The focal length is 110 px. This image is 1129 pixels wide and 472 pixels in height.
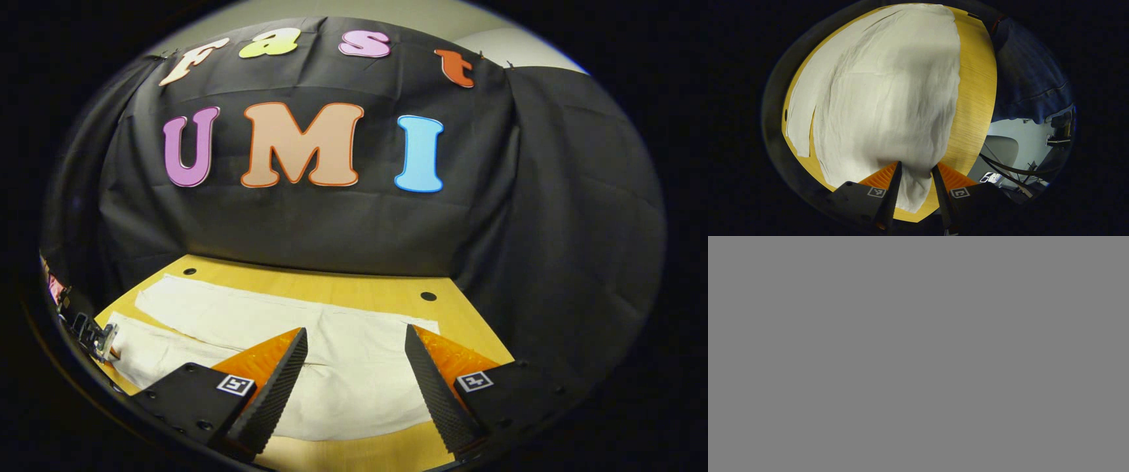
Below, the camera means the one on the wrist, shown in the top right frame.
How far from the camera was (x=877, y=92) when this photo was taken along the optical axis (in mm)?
127

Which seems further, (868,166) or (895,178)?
(868,166)

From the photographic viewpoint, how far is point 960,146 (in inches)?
5.02

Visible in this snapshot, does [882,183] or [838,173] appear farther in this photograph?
[838,173]

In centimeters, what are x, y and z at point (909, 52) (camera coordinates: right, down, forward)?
(-1.2, -11.0, 12.4)

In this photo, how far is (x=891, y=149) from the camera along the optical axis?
0.13 m

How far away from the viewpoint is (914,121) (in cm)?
12.7

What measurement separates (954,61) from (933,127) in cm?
11.1

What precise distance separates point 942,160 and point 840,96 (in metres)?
0.18

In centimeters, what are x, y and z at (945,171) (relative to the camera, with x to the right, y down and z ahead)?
(3.2, 6.9, 10.5)

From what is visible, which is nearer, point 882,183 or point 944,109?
point 882,183

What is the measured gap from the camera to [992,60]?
0.402ft

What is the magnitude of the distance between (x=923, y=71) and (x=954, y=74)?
43 millimetres

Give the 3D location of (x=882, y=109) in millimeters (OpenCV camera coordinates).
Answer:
(-46, -15, 127)

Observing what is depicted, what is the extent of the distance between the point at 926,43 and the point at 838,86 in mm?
157

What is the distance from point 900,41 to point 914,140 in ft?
0.58

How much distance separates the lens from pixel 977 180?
372 mm

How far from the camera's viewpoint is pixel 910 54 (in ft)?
0.41

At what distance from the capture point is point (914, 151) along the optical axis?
0.418 ft

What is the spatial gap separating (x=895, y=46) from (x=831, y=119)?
0.17m

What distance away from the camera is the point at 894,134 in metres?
0.13
